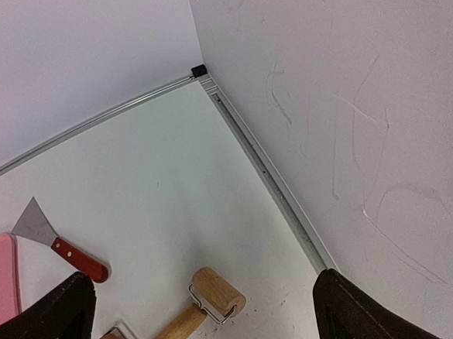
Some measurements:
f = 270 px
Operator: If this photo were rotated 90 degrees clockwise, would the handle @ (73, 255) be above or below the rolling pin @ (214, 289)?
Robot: above
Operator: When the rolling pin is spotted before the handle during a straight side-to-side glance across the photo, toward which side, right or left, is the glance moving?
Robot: left
